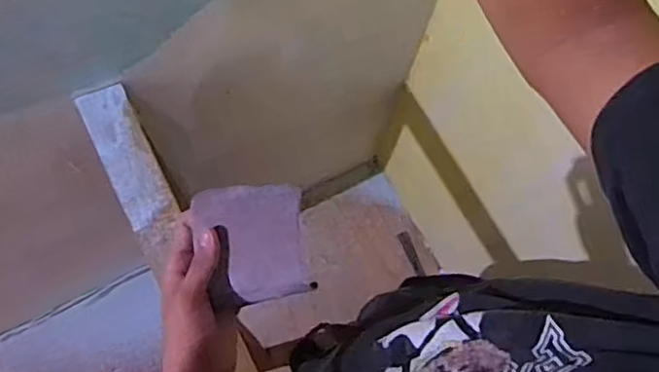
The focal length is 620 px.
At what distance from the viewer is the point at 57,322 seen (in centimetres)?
159.7

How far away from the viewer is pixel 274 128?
991 mm

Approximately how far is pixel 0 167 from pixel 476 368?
1.319m

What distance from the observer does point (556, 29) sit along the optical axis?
33.9 centimetres

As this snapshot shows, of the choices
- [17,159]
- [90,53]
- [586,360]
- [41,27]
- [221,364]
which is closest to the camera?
[586,360]

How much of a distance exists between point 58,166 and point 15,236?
196 millimetres

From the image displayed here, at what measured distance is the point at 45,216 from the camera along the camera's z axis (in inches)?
60.34

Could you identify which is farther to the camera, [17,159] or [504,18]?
[17,159]

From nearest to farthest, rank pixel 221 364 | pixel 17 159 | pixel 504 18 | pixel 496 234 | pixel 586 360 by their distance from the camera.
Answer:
pixel 586 360, pixel 504 18, pixel 221 364, pixel 496 234, pixel 17 159

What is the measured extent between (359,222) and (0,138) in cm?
90.8

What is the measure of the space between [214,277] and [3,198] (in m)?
1.155

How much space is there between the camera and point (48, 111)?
143.6 centimetres

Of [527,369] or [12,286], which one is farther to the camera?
[12,286]

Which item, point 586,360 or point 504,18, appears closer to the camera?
point 586,360

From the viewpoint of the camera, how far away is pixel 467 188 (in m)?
1.294

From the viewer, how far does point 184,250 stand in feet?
1.670

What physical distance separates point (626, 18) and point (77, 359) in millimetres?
1593

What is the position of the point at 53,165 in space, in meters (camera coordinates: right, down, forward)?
(-0.674, -0.051, 1.512)

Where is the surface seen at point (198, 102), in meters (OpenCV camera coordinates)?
(-0.197, -0.125, 0.931)

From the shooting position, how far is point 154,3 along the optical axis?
2.321ft

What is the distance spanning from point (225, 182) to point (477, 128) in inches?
20.36

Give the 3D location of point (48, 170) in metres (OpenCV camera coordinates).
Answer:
(-0.685, -0.037, 1.503)

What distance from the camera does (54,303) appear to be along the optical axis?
1.601 m
